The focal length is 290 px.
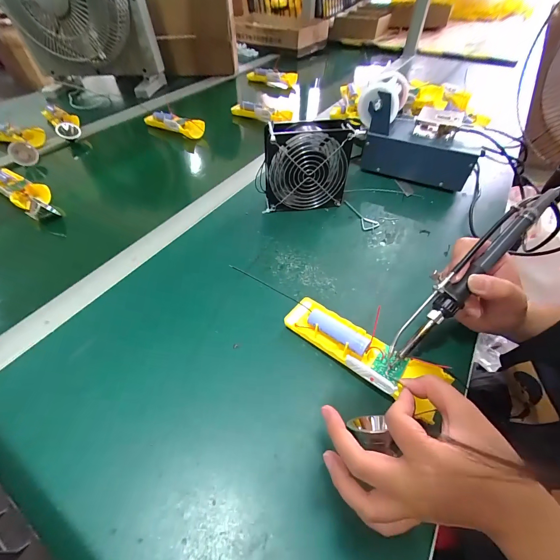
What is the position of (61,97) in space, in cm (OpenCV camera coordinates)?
(-59.9, -49.9, 79.2)

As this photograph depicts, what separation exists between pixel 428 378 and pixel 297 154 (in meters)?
0.31

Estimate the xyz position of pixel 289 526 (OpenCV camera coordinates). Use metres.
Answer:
(0.007, 0.186, 0.218)

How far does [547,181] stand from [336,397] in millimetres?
691

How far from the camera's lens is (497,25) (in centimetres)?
124.9

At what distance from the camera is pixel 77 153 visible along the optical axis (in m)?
0.65

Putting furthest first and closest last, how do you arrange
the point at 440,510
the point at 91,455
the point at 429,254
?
the point at 429,254 → the point at 91,455 → the point at 440,510

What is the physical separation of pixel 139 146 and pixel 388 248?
3.373ft

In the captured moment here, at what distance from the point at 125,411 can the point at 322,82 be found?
1.27m

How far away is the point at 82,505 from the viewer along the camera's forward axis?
0.22 metres

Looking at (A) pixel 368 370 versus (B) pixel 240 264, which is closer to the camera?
(A) pixel 368 370

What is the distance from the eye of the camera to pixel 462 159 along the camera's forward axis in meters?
0.45

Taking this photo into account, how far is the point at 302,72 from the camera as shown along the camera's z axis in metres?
1.04

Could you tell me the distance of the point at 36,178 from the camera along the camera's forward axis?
1.951 feet

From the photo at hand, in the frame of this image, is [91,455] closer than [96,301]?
Yes

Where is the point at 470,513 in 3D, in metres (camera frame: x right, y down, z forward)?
(0.126, 0.154, 0.191)

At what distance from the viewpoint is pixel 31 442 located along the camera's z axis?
250 millimetres

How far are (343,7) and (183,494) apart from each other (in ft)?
4.56

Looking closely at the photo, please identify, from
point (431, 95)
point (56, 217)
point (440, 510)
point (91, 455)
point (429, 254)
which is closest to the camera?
point (440, 510)

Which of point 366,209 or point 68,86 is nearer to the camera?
point 366,209

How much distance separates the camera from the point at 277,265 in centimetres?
38.9

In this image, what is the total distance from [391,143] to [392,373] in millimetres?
395

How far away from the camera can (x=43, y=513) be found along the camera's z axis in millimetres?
216
